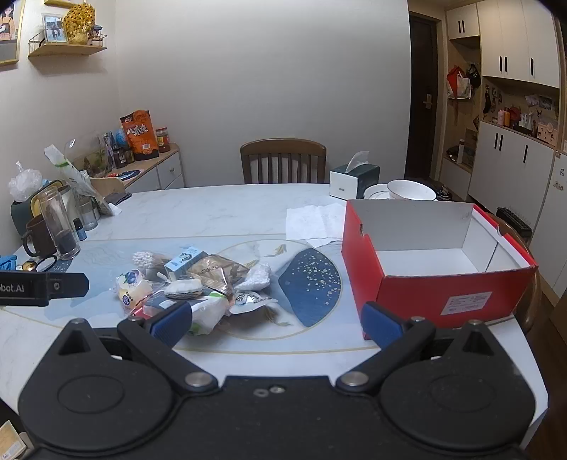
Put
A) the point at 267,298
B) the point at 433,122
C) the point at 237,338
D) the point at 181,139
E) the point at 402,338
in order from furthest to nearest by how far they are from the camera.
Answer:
the point at 433,122, the point at 181,139, the point at 267,298, the point at 237,338, the point at 402,338

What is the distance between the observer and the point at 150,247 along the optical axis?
534 mm

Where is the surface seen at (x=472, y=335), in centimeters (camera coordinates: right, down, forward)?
(6.9, 3.3, 7.0)

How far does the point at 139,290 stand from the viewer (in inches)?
14.22

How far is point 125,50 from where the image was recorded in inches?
39.56

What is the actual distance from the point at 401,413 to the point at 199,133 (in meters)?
1.487

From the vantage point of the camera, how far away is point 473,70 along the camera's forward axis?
6.168ft

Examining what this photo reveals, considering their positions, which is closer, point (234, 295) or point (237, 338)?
point (237, 338)

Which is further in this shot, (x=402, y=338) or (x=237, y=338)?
(x=237, y=338)

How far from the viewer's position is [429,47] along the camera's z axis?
2.043 m

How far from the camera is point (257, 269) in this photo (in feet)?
1.335

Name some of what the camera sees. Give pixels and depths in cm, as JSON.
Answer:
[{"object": "empty red cardboard box", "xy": [439, 283], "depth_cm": 25.7}]

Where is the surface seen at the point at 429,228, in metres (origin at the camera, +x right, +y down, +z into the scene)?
(0.294, -0.025, 0.452)

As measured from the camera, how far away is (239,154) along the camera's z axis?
1.376m

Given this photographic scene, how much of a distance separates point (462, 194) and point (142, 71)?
3.033m

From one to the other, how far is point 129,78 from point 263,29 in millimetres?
783

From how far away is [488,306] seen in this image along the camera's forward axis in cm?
28.2

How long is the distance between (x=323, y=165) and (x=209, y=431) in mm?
1325
